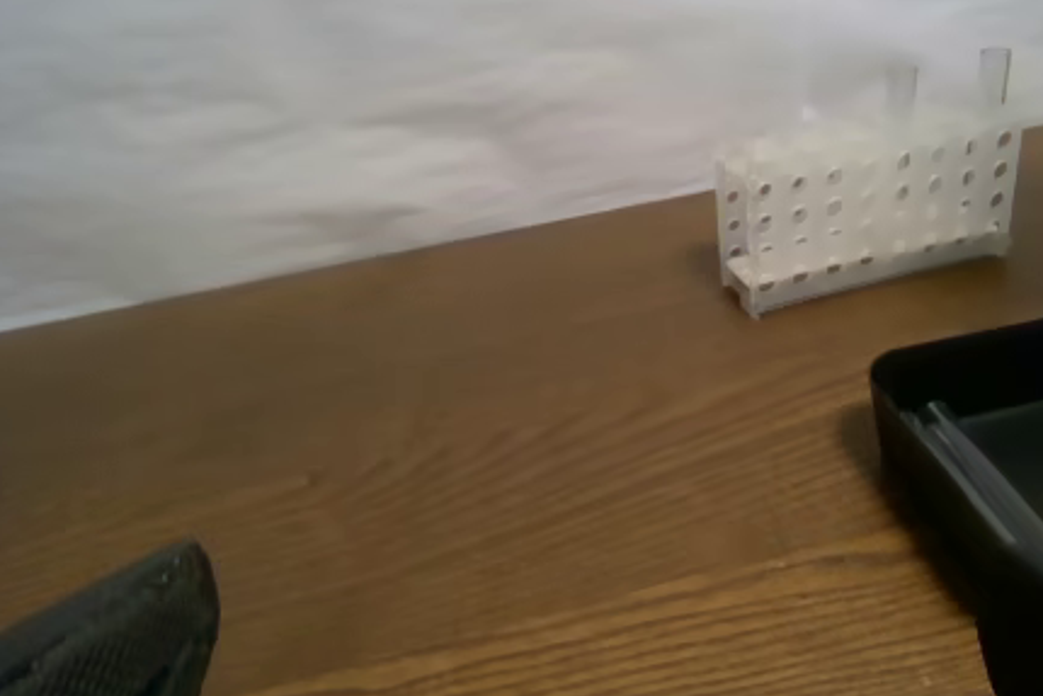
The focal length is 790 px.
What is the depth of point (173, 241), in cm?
60.2
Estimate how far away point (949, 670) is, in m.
0.267
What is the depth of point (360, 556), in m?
0.351
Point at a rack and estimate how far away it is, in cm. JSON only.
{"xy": [871, 217], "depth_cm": 46.6}
